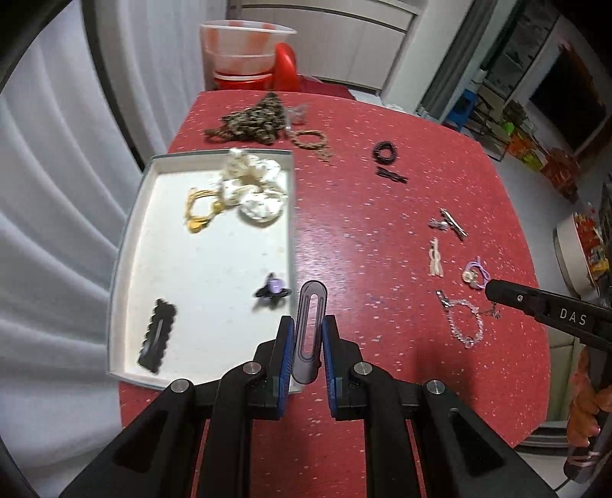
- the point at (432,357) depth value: 25.1 centimetres
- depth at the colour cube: not visible
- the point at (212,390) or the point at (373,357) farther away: the point at (373,357)
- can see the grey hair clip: yes
